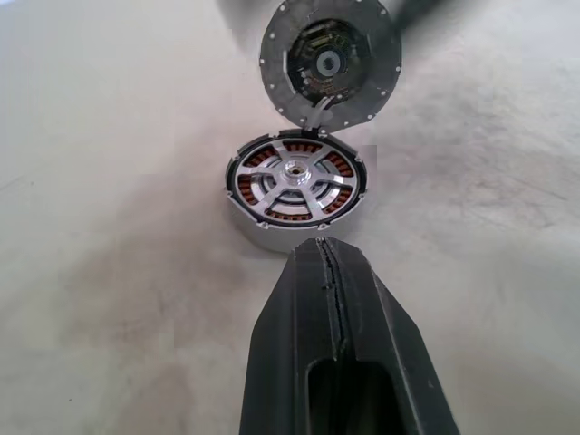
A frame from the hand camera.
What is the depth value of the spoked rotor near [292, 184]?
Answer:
8.6 in
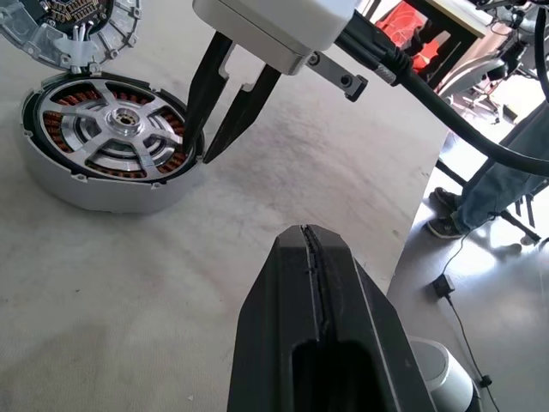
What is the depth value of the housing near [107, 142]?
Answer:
7.3 in
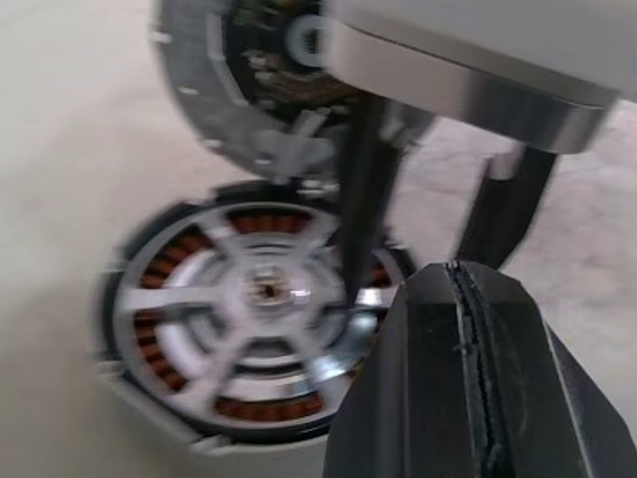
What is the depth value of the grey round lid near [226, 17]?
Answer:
5.6 in
